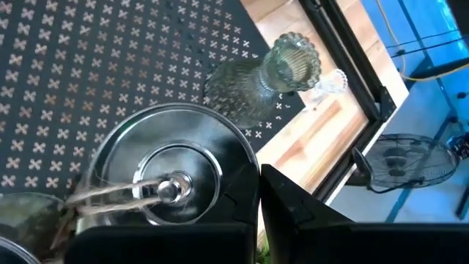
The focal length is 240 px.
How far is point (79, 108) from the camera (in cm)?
17.6
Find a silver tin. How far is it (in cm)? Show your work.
Position in the image: (176, 138)
Opposite edges: (87, 170), (255, 157)
Apparent size = sqrt((255 - 87)^2 + (170 - 157)^2) = 169 px
Actual size: about 8.0 cm
Depth = focal length * actual size / apparent size = 240 * 8.0 / 169 = 11.4 cm
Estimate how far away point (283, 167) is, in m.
0.420
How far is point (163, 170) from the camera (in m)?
0.125
